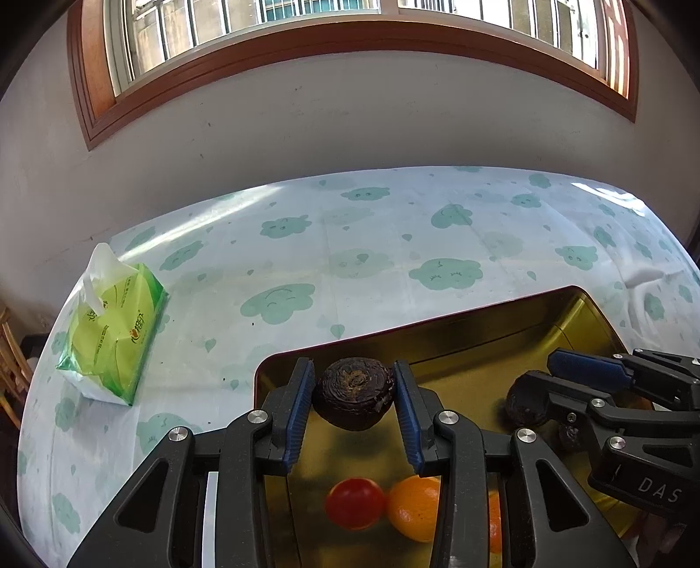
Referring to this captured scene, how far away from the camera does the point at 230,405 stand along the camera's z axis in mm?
170

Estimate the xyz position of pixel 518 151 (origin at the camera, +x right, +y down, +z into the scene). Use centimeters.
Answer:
(38.9, -33.7, 47.1)

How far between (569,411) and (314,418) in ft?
0.483

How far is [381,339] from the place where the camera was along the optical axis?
0.148 meters

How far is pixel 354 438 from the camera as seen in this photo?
15.2cm

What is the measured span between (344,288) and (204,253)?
0.194 meters

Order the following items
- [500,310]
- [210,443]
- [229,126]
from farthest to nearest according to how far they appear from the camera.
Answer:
[229,126], [500,310], [210,443]

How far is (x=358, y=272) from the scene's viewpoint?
25.2 centimetres

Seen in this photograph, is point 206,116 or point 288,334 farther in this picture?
point 206,116

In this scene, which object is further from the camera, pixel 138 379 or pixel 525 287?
pixel 525 287

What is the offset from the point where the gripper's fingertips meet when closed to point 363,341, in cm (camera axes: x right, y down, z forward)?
(0.7, -1.0, 1.4)

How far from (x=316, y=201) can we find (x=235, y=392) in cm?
27.0

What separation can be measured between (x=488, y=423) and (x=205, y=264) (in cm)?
32.2

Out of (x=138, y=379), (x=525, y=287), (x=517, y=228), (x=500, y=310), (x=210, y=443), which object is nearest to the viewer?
(x=210, y=443)

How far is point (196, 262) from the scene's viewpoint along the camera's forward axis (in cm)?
28.9

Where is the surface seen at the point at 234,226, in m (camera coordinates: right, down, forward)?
(-0.159, -0.094, 0.334)

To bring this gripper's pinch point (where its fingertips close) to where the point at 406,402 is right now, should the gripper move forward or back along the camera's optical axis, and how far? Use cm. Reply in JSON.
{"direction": "back", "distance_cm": 4.2}

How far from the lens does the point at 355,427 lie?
0.103 m

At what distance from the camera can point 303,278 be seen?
25.1cm

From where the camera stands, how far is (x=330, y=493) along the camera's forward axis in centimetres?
11.0

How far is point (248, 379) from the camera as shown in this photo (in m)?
0.184

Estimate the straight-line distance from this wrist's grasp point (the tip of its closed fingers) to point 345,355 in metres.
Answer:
0.020

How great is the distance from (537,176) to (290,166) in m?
0.502

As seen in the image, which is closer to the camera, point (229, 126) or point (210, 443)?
point (210, 443)

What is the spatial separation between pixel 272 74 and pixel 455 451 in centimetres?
56.8

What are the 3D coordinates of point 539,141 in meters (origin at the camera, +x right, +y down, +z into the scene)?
(0.449, -0.368, 0.445)

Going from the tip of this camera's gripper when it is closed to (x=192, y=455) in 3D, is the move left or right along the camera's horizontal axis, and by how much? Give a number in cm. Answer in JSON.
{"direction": "left", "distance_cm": 4.7}
